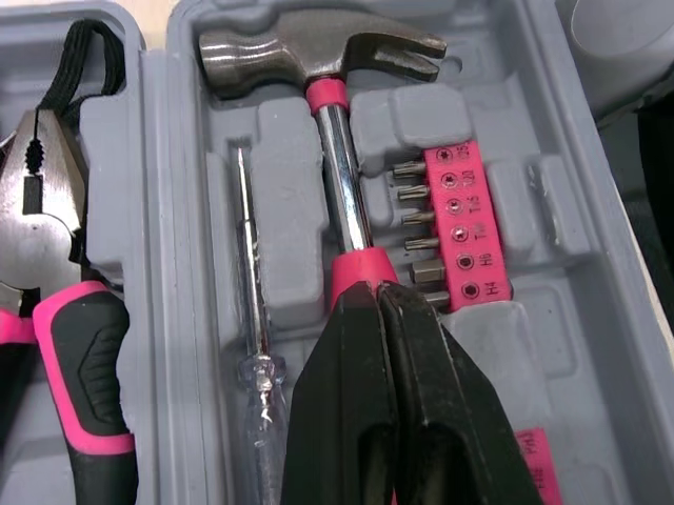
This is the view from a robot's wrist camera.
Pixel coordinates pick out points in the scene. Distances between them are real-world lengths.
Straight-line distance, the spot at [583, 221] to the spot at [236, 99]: 10.8 cm.
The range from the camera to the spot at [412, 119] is 12.0 cm.
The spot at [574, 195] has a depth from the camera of 11.6 cm.
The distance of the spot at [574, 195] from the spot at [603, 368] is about 4.9 cm.
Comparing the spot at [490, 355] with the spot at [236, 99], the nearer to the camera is the spot at [490, 355].
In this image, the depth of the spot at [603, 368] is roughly 11.3 cm.
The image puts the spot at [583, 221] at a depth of 11.4 cm.
